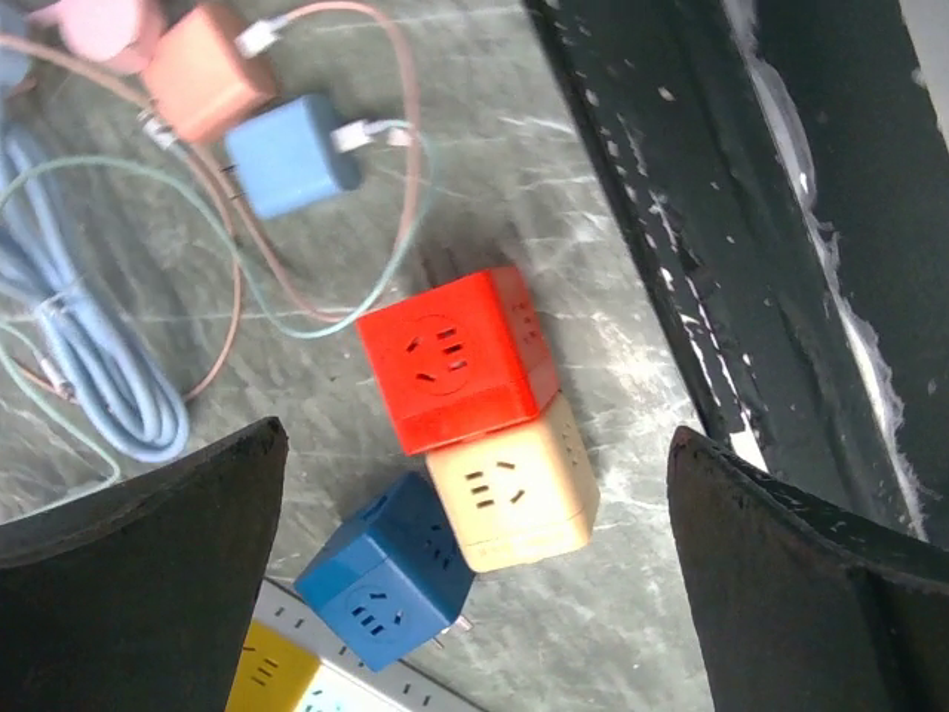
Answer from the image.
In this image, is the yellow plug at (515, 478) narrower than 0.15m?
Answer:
Yes.
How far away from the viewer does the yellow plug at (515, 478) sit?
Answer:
0.259m.
